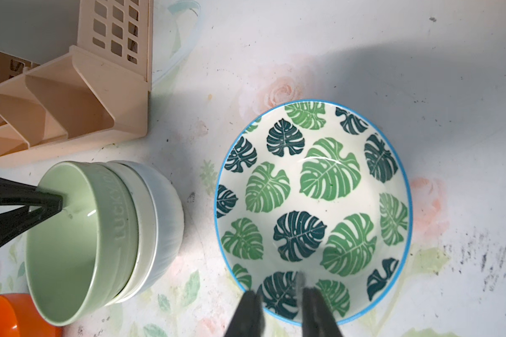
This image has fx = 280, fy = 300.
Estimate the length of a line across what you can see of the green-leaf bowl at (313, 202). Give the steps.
Physical size: about 12.2 cm
Opposite edges: (214, 212), (411, 210)
Size in the image = sqrt((411 - 214)^2 + (212 - 210)^2) = 197 px
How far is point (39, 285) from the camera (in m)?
0.23
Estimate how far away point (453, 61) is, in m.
0.23
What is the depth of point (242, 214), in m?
0.20
